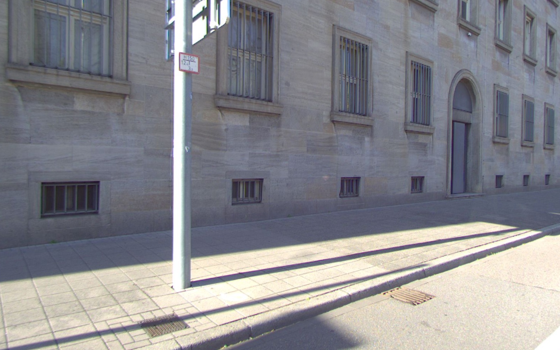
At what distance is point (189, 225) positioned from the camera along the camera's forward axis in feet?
24.1

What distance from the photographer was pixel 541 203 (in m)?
13.0

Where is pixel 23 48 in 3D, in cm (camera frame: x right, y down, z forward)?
(-375, -178, 564)

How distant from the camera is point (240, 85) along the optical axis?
8306 mm

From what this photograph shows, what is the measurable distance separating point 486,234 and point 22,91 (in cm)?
856

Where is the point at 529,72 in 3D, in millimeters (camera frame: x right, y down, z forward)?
(12320, -4853, 18182)

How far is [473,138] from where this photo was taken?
50.1 ft

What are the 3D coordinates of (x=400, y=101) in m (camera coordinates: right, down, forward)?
(3.75, -2.20, 11.59)

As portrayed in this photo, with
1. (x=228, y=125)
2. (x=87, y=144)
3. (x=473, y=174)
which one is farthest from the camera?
(x=473, y=174)

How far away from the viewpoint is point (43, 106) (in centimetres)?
585

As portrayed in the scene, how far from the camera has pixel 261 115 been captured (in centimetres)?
836

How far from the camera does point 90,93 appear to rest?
625 centimetres

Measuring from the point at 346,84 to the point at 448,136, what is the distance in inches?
215

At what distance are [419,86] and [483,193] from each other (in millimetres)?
5772

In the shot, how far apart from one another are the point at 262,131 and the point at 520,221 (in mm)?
6682

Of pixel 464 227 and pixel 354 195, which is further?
pixel 354 195

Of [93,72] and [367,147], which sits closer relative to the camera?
[93,72]

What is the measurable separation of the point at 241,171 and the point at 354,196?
3.73m

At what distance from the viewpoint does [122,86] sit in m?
6.45

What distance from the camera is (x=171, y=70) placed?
7079 millimetres

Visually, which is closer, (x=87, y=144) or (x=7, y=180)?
(x=7, y=180)

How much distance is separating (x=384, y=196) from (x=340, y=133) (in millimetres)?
2550

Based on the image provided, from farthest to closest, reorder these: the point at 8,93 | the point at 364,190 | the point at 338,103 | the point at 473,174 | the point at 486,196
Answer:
the point at 473,174
the point at 486,196
the point at 364,190
the point at 338,103
the point at 8,93
